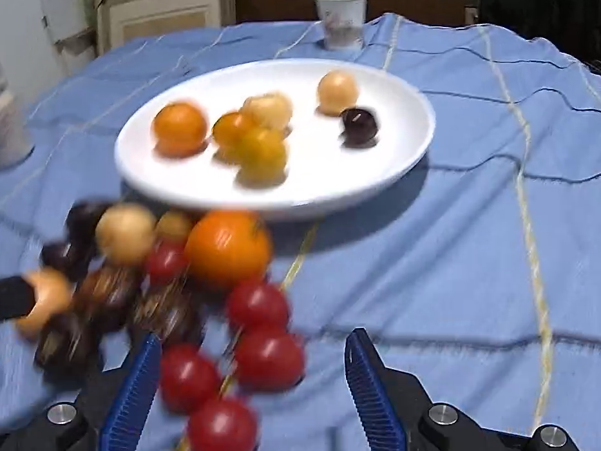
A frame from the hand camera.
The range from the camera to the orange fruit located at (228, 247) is 198 mm.
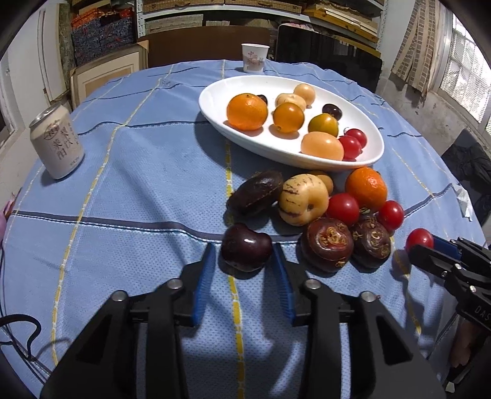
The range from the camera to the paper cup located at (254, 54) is 368 mm.
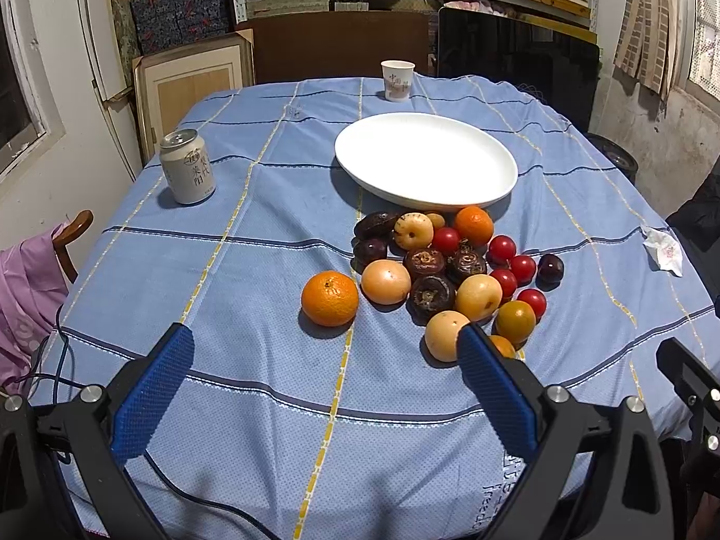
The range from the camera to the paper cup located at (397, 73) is 594 mm.
